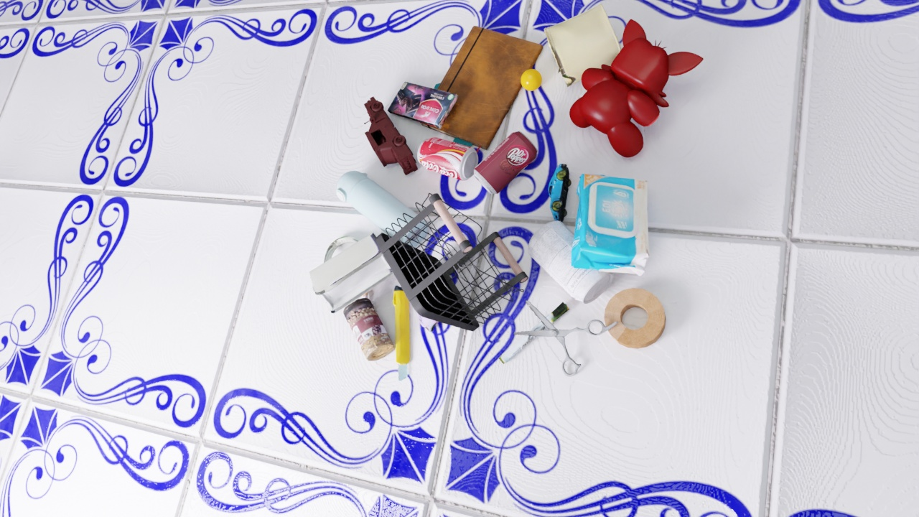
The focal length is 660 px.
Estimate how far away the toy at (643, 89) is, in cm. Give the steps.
Edge pixels: (690, 52), (619, 155)
Physical size: about 21.4 cm
Size in the image = sqrt((690 - 619)^2 + (155 - 52)^2) = 125 px
Distance from the camera = focal length * physical size / size in the image = 660 * 21.4 / 125 = 113.0 cm
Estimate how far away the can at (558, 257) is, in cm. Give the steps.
Edge pixels: (537, 230), (599, 295)
Physical size: about 14.9 cm
Size in the image = sqrt((599 - 537)^2 + (295 - 230)^2) = 90 px
Distance from the camera = focal length * physical size / size in the image = 660 * 14.9 / 90 = 109.3 cm
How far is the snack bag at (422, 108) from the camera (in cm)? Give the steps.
Edge pixels: (396, 94), (449, 112)
Physical size: about 11.2 cm
Size in the image = sqrt((449 - 396)^2 + (112 - 94)^2) = 56 px
Distance from the camera = focal length * physical size / size in the image = 660 * 11.2 / 56 = 132.0 cm
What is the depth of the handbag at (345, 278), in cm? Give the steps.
Edge pixels: (313, 291), (383, 254)
Physical size: about 14.8 cm
Size in the image = sqrt((383 - 313)^2 + (291 - 254)^2) = 79 px
Distance from the camera = focal length * physical size / size in the image = 660 * 14.8 / 79 = 123.6 cm
